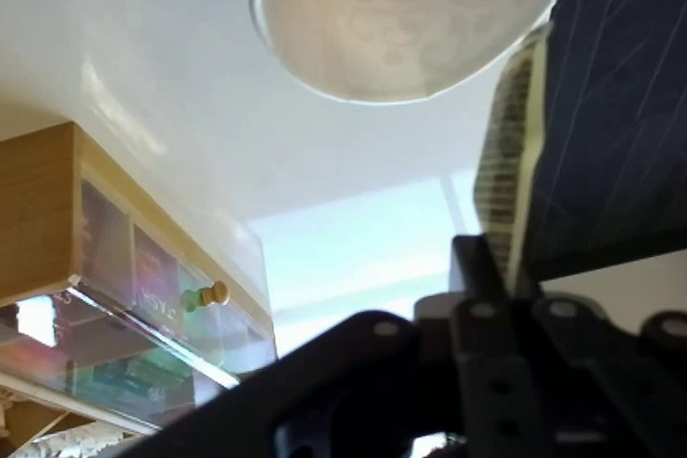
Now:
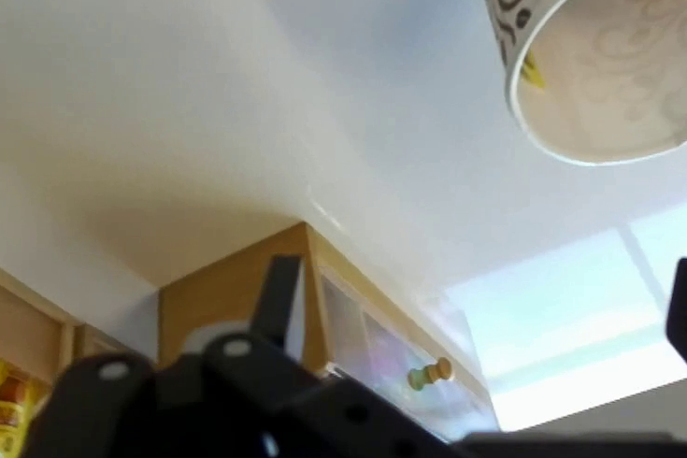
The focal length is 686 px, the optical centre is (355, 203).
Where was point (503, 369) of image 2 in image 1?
[295, 302]
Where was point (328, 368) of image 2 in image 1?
[71, 281]
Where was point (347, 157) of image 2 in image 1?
[124, 58]
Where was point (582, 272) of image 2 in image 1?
[370, 213]
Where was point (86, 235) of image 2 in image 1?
out of view
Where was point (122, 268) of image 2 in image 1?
out of view
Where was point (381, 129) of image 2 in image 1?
[164, 34]
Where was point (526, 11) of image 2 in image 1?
out of view
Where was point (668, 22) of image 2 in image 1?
out of view
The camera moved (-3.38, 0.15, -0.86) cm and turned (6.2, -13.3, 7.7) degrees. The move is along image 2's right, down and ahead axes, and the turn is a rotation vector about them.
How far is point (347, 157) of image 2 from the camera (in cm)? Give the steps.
In image 1: (124, 58)
Lens distortion: small
With the camera's turn undone = (124, 58) rotated by (-6.2, 13.3, -7.7) degrees = (282, 159)
Shift in x = 282 − 347 = -65 px
Pixels from centre = 282 − 355 = -73 px
Depth = (focal length × move right − pixels from centre × move ahead) ÷ shift = (686 × (-3.38) − (-73) × (-0.86)) ÷ (-65) = (-2318.68 − 62.78) ÷ (-65) = -2381.46 ÷ (-65) = 36.6 cm
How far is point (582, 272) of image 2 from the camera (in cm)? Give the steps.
In image 1: (370, 213)
Lens distortion: small
With the camera's turn undone = (370, 213) rotated by (-6.2, 13.3, -7.7) degrees = (540, 276)
Shift in x = 540 − 582 = -42 px
Pixels from centre = 540 − 355 = 185 px
Depth = (focal length × move right − pixels from centre × move ahead) ÷ shift = (686 × (-3.38) − 185 × (-0.86)) ÷ (-42) = (-2318.68 − (-159.1)) ÷ (-42) = -2159.58 ÷ (-42) = 51.4 cm
